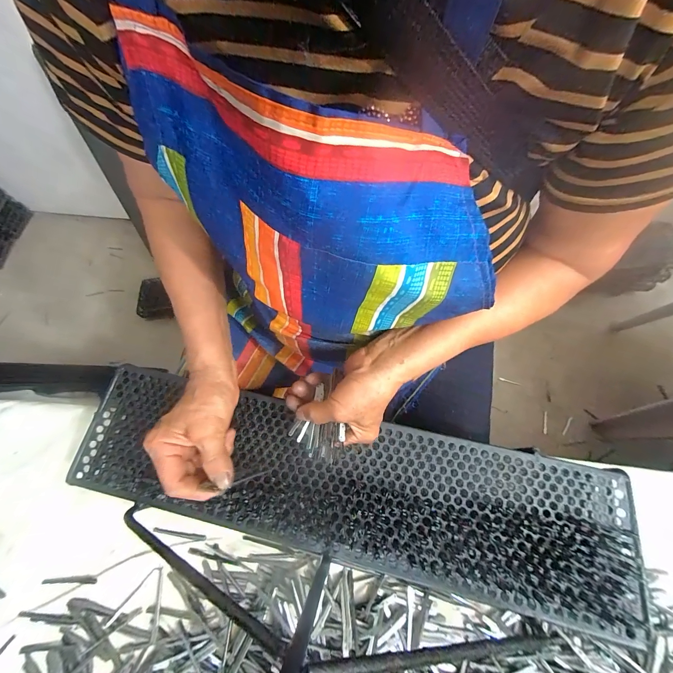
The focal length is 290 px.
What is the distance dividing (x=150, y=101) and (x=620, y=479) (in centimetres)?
51.3

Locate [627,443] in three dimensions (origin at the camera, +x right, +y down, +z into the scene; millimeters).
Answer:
(1022, 378, 1033)

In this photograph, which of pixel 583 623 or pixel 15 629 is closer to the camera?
pixel 583 623

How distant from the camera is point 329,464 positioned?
33.5 centimetres

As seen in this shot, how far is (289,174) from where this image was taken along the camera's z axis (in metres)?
0.140

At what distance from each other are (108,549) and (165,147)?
0.463 meters

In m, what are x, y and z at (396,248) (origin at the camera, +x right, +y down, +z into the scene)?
(0.035, -0.051, 0.170)

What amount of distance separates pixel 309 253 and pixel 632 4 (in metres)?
0.161

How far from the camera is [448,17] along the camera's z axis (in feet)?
0.382

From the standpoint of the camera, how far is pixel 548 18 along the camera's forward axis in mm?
117

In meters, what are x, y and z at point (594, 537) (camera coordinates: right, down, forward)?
(0.250, 0.195, 0.284)

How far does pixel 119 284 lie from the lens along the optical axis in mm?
1218

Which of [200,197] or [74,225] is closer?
[200,197]

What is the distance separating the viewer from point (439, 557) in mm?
294

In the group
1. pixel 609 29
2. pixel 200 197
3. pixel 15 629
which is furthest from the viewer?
pixel 15 629

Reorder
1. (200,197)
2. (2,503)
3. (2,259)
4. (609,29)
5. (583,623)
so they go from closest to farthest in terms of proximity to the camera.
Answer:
(609,29)
(200,197)
(583,623)
(2,503)
(2,259)

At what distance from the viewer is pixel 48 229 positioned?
4.406 ft

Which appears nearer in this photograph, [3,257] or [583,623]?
[583,623]

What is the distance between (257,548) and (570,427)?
0.941m

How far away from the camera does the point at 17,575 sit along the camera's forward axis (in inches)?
14.11

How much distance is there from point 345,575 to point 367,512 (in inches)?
3.73

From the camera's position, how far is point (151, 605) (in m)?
0.344

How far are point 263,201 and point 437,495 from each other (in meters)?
0.327
